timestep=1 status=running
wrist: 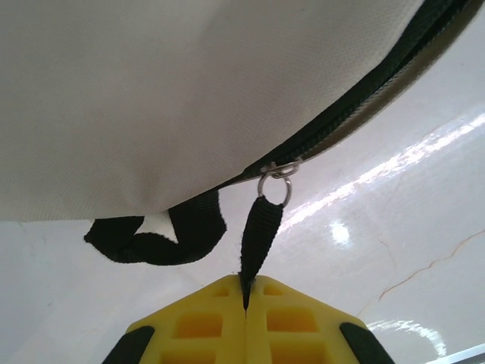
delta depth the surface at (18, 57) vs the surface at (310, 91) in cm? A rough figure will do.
approx. 3 cm
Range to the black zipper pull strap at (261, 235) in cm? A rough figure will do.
approx. 10 cm
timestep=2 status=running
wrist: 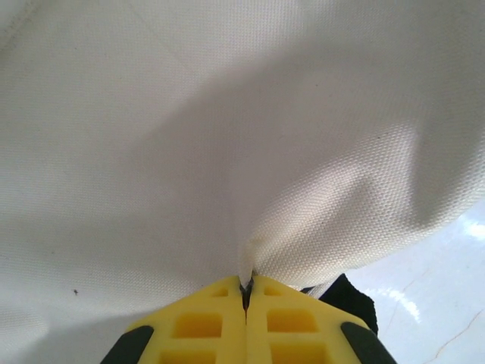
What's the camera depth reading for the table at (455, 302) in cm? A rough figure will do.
approx. 19 cm
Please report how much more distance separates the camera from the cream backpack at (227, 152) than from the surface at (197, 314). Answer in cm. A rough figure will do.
approx. 6 cm
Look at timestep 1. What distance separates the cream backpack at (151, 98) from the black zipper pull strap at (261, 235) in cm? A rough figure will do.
approx. 9 cm
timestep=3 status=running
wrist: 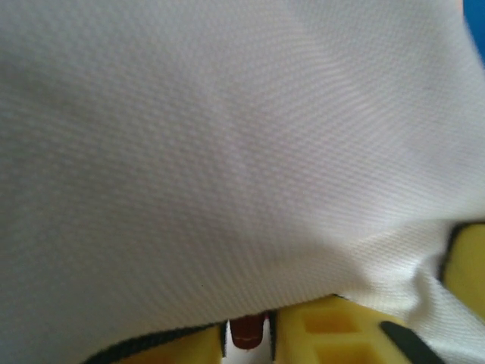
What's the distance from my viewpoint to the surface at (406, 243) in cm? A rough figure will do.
approx. 7 cm
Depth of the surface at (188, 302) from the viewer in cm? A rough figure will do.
approx. 6 cm
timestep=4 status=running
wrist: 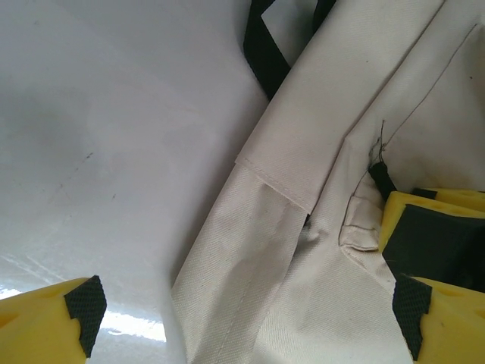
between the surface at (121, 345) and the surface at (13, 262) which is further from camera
the surface at (121, 345)
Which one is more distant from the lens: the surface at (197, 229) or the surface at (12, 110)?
the surface at (197, 229)
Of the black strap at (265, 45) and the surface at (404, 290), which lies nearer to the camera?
the surface at (404, 290)
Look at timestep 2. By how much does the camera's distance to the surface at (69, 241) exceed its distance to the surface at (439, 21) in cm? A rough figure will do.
approx. 2 cm
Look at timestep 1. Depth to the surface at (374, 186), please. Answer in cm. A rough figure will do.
approx. 16 cm
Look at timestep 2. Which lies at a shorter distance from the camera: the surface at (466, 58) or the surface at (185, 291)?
the surface at (466, 58)
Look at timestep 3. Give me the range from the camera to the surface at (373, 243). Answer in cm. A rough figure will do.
approx. 7 cm
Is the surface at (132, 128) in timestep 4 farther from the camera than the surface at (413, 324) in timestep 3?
yes
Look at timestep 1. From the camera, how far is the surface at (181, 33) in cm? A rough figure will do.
approx. 14 cm
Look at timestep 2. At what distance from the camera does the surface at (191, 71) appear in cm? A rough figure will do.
approx. 12 cm
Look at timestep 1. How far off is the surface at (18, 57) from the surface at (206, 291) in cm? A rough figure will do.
approx. 15 cm
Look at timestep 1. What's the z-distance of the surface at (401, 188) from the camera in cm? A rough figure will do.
approx. 16 cm
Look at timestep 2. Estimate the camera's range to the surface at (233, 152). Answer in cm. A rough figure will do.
approx. 13 cm
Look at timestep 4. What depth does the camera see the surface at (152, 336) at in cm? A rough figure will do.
approx. 17 cm
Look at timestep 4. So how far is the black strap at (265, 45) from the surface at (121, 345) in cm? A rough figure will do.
approx. 18 cm
